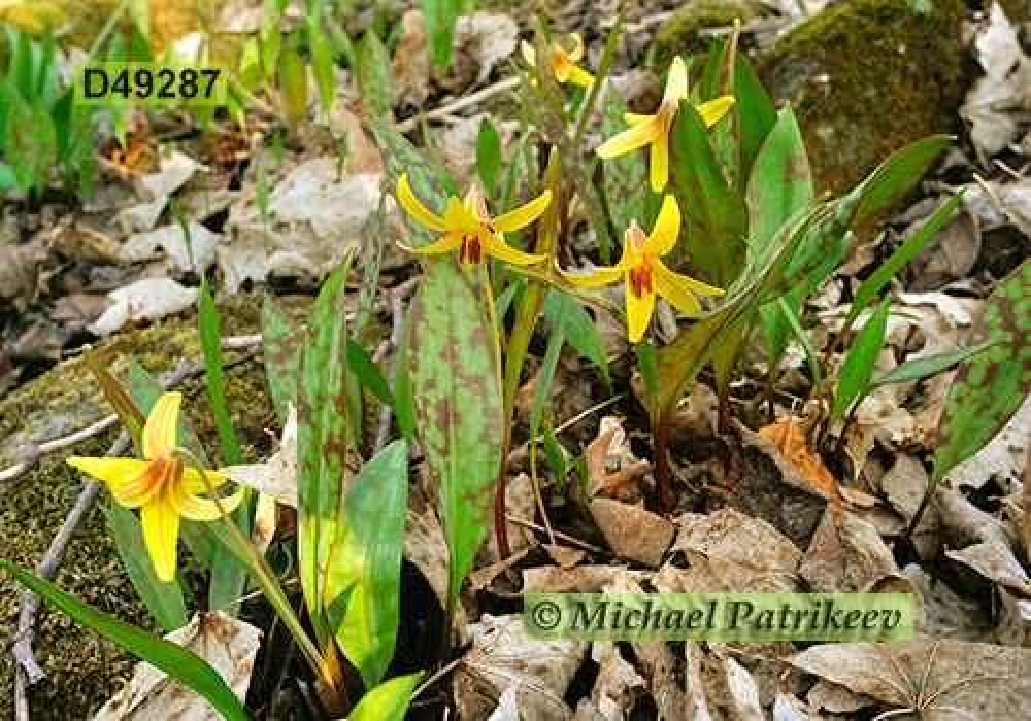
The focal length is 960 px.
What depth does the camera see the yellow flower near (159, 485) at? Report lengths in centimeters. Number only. 27.9
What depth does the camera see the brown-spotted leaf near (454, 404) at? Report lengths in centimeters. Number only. 33.6
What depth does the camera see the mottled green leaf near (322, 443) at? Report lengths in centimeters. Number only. 31.3
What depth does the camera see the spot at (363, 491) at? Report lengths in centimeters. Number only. 34.3
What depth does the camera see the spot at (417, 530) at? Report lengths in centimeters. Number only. 39.9
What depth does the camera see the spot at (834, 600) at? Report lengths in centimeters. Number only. 37.7
